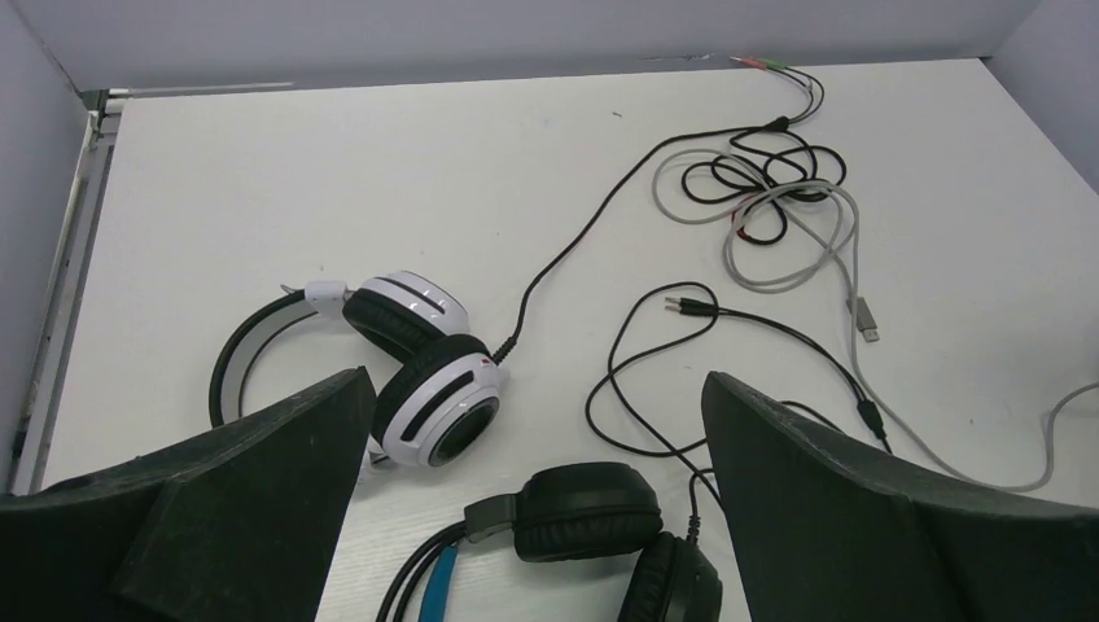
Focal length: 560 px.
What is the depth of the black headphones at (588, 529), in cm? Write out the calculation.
Physical size ≈ 14.7 cm
Edge pixels: (500, 495), (720, 580)
Size in pixels = √((720 − 500)² + (580 − 495)²) = 236 px
Distance = focal length × physical size / size in pixels = 560 × 14.7 / 236 = 34.9 cm
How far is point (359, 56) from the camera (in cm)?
62.5
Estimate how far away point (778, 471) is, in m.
0.10
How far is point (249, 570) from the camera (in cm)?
9.1
